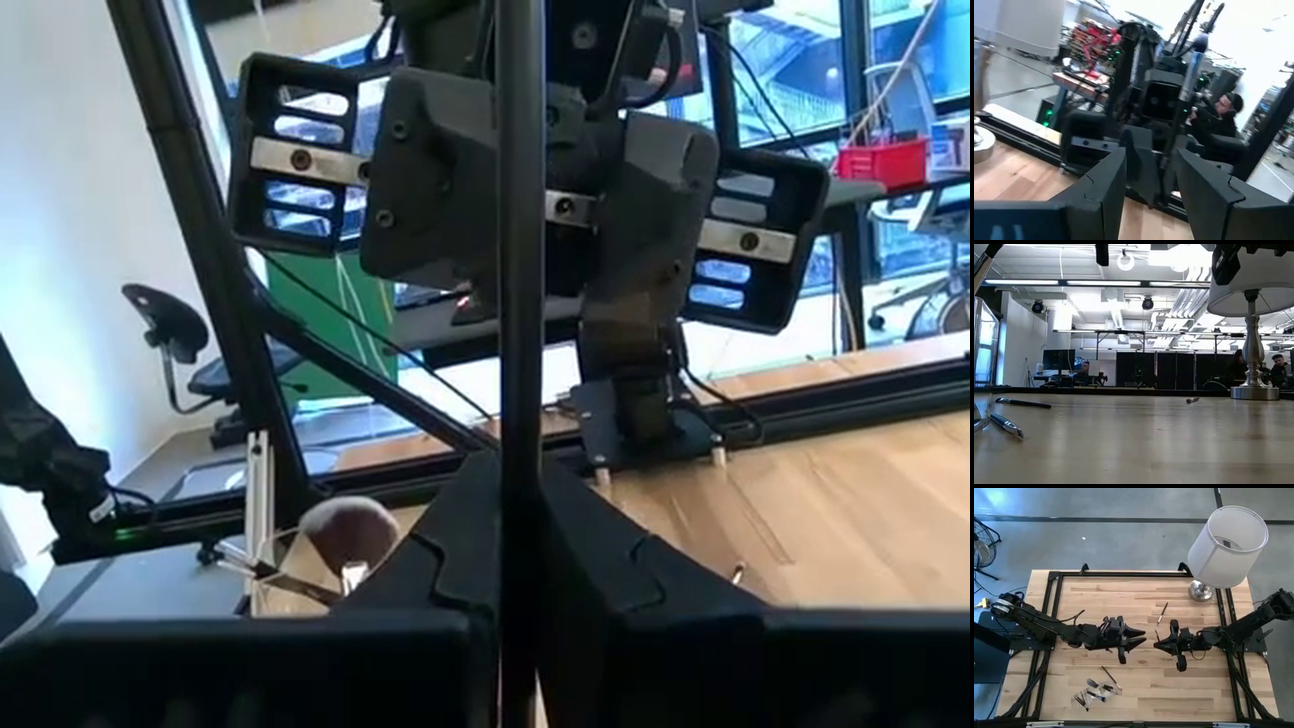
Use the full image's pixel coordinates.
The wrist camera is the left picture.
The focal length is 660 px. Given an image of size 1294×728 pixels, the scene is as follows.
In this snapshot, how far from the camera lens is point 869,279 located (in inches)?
121.78

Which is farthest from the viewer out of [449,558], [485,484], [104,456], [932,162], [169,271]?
[169,271]

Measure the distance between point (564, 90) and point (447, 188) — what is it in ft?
0.21

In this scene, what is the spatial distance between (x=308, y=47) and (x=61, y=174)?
1269 mm

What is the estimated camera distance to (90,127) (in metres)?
2.81

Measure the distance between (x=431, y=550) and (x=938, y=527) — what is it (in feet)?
1.70

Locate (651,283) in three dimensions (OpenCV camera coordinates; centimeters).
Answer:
(4.8, -2.3, 19.1)

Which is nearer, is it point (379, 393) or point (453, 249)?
point (453, 249)

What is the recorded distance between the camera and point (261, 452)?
2.029 ft

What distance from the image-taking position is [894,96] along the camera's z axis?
257.3 centimetres

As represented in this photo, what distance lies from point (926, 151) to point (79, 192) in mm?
3232

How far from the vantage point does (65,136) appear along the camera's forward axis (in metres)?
2.71

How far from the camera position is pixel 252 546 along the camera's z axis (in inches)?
22.06

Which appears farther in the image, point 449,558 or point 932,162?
point 932,162

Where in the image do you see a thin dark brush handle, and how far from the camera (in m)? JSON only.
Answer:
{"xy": [516, 241], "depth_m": 0.085}

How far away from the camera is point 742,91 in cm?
142.9

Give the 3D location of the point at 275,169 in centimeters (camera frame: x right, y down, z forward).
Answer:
(-6.2, -5.8, 19.0)

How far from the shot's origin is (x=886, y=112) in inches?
99.88
